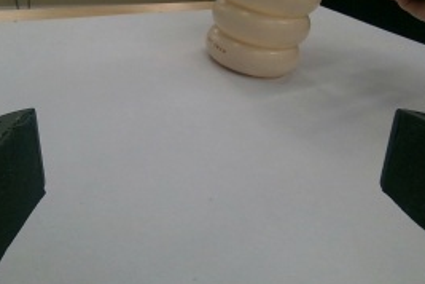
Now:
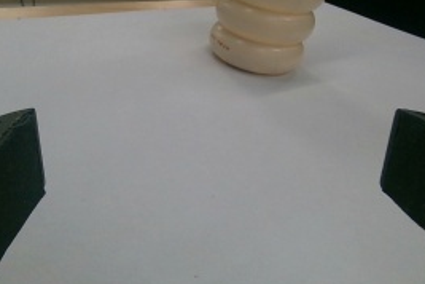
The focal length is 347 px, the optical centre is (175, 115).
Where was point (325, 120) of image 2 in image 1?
[321, 123]
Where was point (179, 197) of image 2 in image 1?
[176, 200]
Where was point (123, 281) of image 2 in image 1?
out of view
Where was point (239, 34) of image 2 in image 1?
[235, 37]
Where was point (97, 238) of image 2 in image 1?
[95, 242]
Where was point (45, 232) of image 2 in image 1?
[42, 236]
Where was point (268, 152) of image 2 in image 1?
[265, 155]
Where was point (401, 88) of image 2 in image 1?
[396, 91]
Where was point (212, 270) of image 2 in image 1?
[210, 273]
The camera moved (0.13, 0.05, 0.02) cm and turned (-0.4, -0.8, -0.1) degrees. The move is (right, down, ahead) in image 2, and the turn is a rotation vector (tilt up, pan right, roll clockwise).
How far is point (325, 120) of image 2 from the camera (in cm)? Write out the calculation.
In image 1: (321, 123)
Lens distortion: small
With the camera's turn undone = (321, 123) rotated by (0.4, 0.8, 0.1) degrees = (327, 121)
Disparity in x = 327 − 325 = 2 px, too small to triangulate
Depth ≈ 30.2 cm
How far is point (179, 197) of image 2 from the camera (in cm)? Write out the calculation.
In image 1: (176, 200)
Lens distortion: small
With the camera's turn undone = (176, 200) rotated by (0.4, 0.8, 0.1) degrees = (181, 197)
Disparity in x = 181 − 179 = 2 px, too small to triangulate
Depth ≈ 20.2 cm
